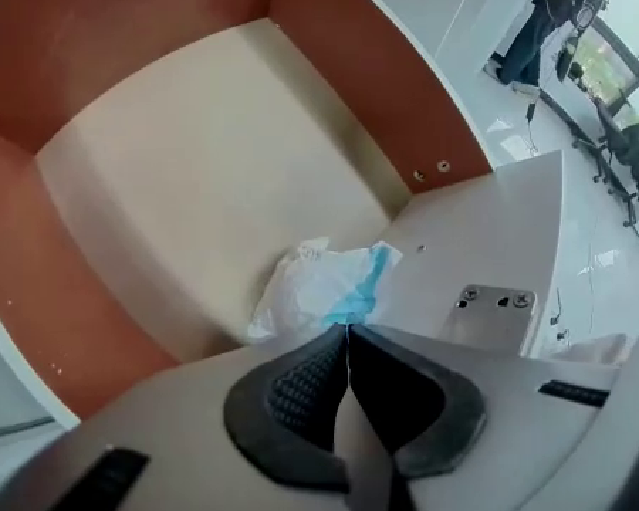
- the spot at pixel (337, 128) depth from viewpoint: 0.171 metres
- farthest of the spot at pixel (260, 185) and the spot at pixel (452, 354): the spot at pixel (260, 185)
- camera-to-spot at pixel (331, 198) distance: 0.175 metres
- farther target (the spot at pixel (403, 361), the spot at pixel (257, 158)): the spot at pixel (257, 158)
- measured depth of the spot at pixel (479, 379): 0.053 metres
- Distance (the spot at pixel (452, 354), the spot at pixel (403, 361)): 0.018 metres
